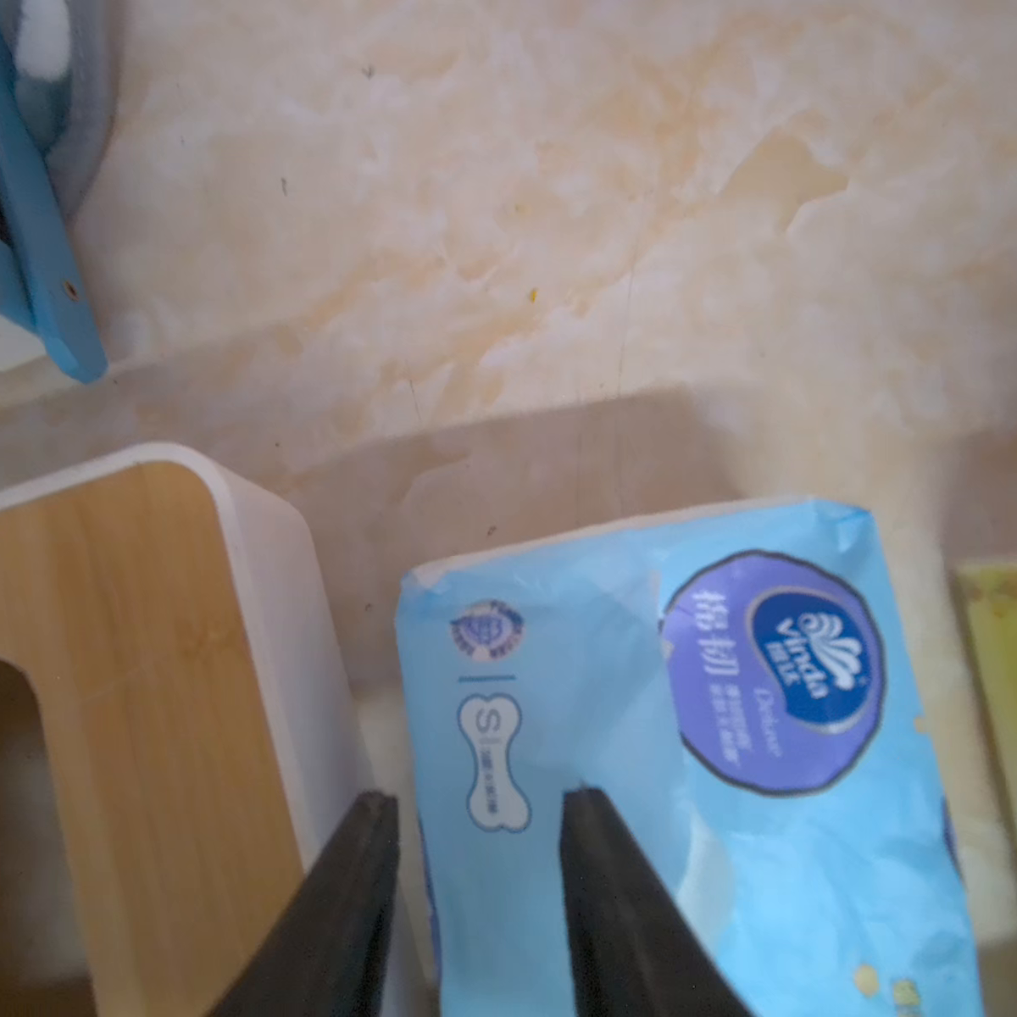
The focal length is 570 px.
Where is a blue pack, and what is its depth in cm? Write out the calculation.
Location: (677, 662)
Edges: (419, 812), (932, 751)
Apparent size = √((932 − 419)² + (812 − 751)²) = 517 px
Physical size ≈ 10.4 cm
Depth = focal length × physical size ÷ apparent size = 570 × 10.4 ÷ 517 = 11.5 cm
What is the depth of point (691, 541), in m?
0.123
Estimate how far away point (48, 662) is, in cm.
11.1
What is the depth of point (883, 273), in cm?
18.5
